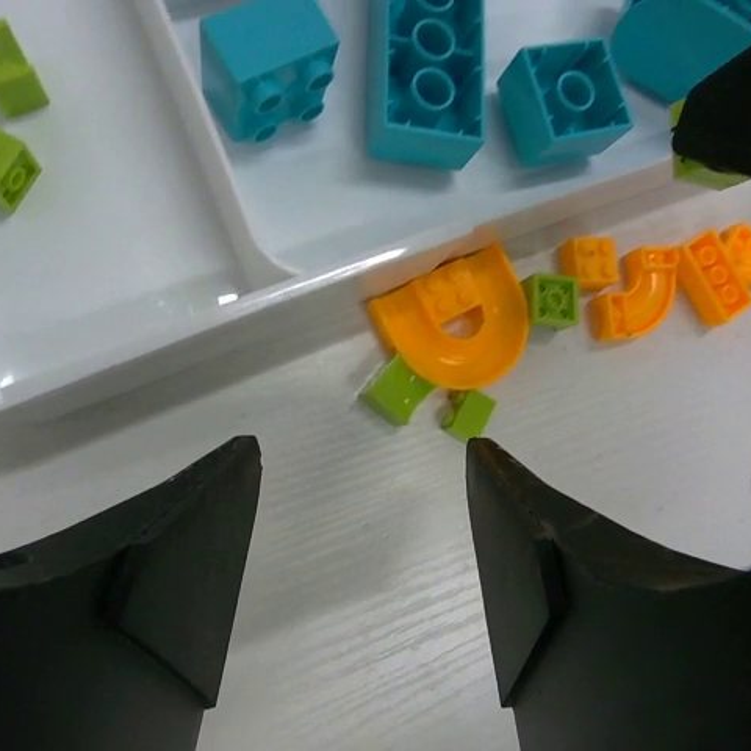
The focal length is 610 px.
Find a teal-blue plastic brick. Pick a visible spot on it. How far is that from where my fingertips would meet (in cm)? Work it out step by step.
Where the fingertips would meet: at (370, 450), depth ≈ 14.9 cm
Teal-blue plastic brick: at (268, 50), depth ≈ 15.7 cm
Ahead = object depth - fingertip depth = 15.7 - 14.9 = 0.8 cm
Right of the fingertips ≈ -2.7 cm
Down from the fingertips ≈ -10.2 cm
Distance = √(ahead² + right² + down²) = √(0.8² + (-2.7)² + (-10.2)²) = 10.6 cm
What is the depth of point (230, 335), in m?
0.16
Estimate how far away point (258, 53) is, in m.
0.16
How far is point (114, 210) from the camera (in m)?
0.17
